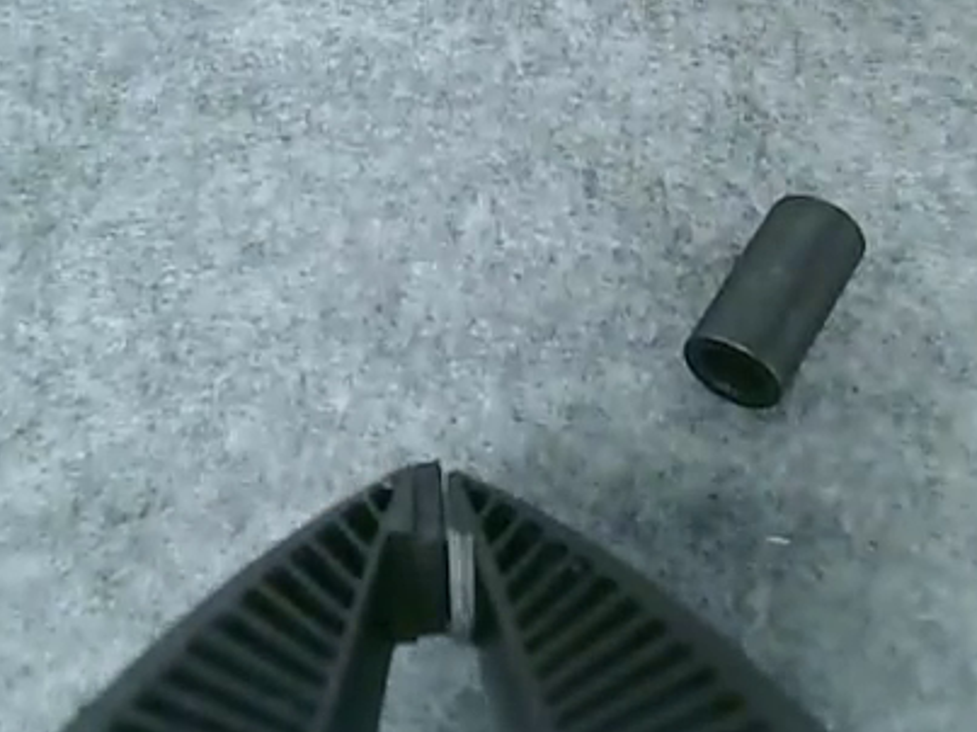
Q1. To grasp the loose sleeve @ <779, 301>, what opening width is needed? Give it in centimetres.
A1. 1.7 cm.

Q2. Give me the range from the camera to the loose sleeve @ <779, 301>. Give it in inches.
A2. 7.0 in.

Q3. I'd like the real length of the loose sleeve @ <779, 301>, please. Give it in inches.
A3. 1.5 in.

